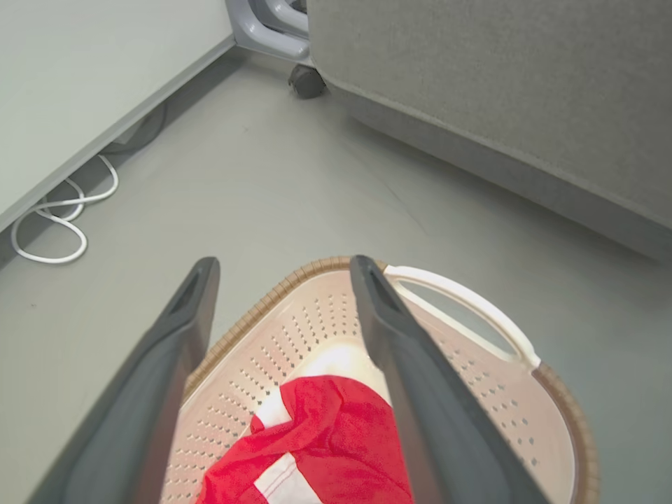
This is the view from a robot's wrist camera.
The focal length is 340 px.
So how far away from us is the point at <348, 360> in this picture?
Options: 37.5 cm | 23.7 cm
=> 37.5 cm
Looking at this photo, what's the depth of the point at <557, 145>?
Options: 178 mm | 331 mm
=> 331 mm
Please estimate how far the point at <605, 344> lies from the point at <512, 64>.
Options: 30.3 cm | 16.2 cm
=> 30.3 cm
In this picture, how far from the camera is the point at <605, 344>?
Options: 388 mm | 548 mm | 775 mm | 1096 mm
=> 388 mm
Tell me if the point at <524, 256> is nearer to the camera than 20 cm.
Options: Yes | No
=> No
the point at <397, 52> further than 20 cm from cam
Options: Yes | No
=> Yes
